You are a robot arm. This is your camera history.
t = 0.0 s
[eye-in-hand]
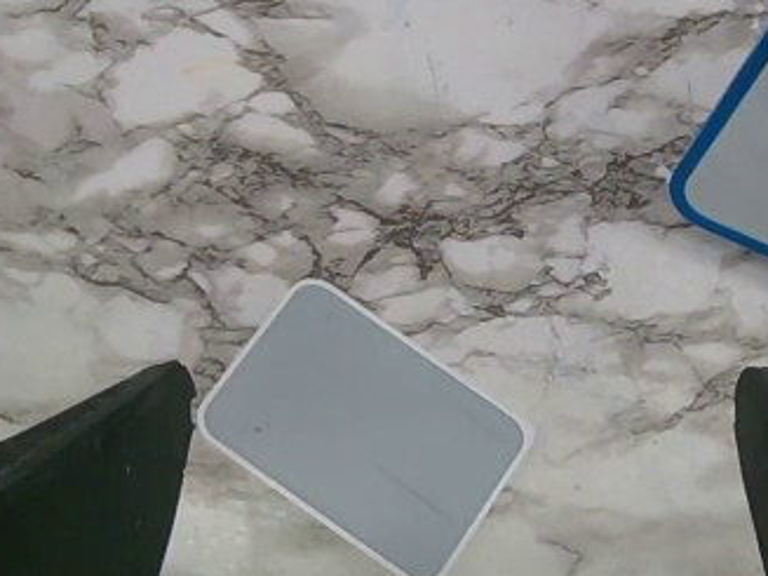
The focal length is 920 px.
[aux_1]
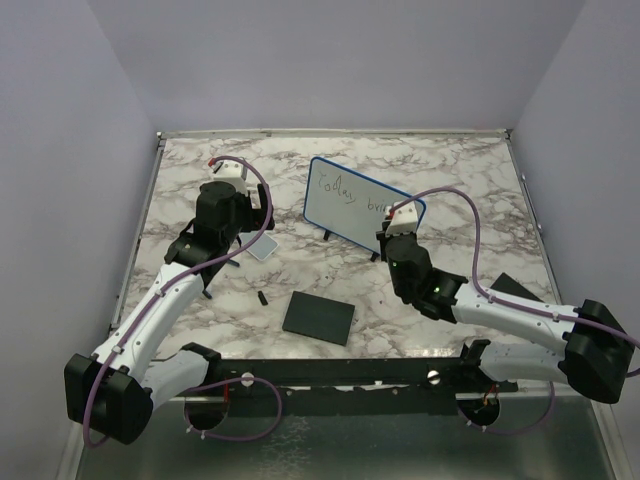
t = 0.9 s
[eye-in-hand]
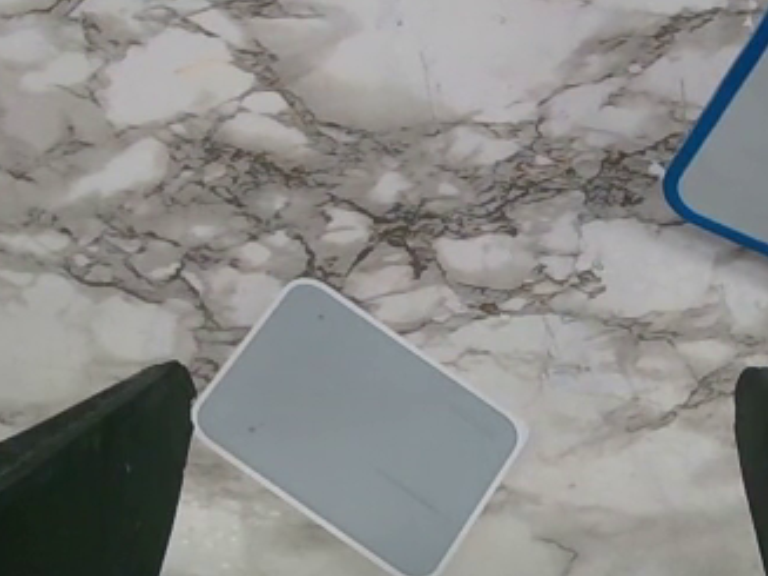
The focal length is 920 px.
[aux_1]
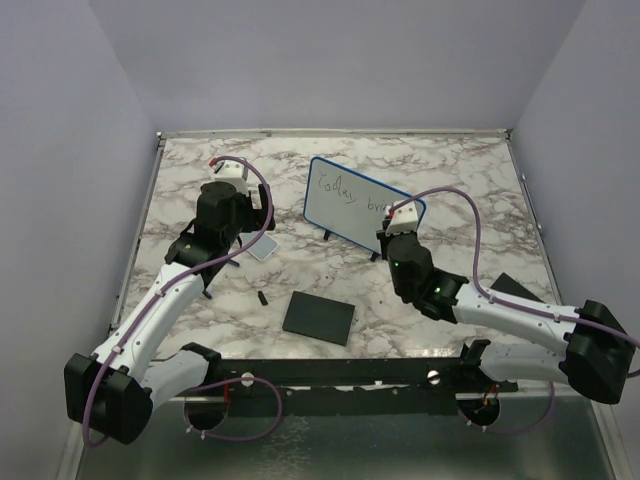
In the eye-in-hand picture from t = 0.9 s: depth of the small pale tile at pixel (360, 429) roughly 32.3 cm
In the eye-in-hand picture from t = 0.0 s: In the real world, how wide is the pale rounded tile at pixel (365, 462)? roughly 6.8 cm
